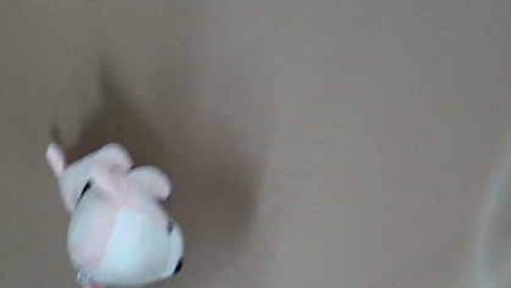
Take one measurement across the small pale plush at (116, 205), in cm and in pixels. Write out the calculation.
Physical size: about 15.7 cm
Endpoints: (104, 146), (133, 287)
Size in the image = sqrt((133 - 104)^2 + (287 - 146)^2) = 144 px
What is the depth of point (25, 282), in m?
0.642
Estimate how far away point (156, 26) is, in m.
0.483
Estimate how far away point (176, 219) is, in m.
0.589
